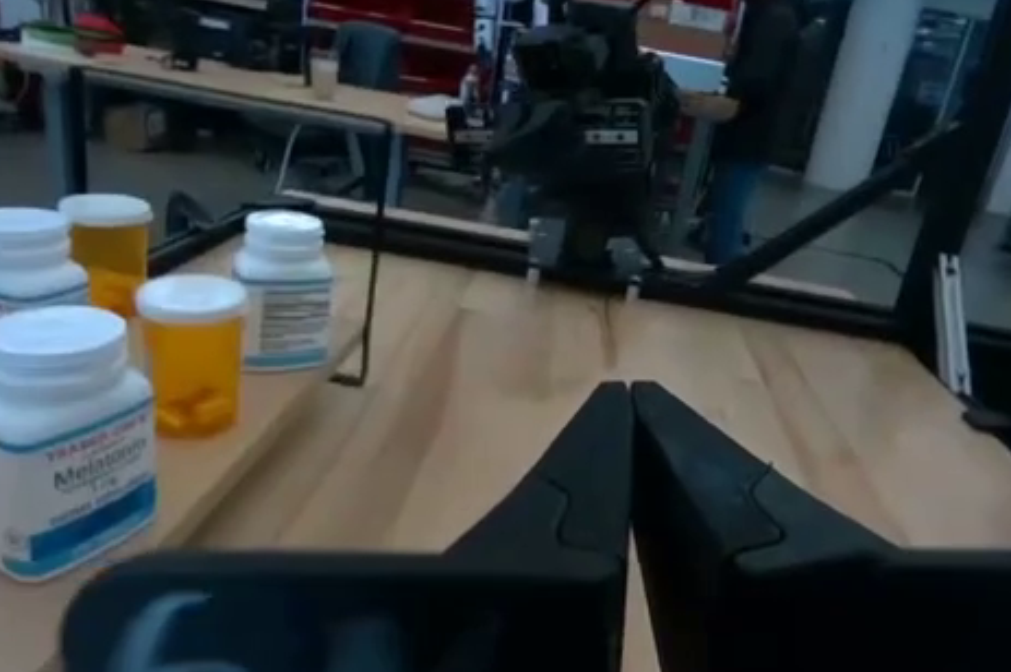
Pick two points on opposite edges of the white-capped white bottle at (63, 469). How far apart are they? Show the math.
Real size: about 9.0 cm
Opposite edges: (43, 308), (75, 566)
Size in the image = sqrt((75 - 43)^2 + (566 - 308)^2) = 260 px
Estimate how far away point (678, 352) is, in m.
0.647
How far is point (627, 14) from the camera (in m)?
0.614
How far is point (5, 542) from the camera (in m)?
0.230
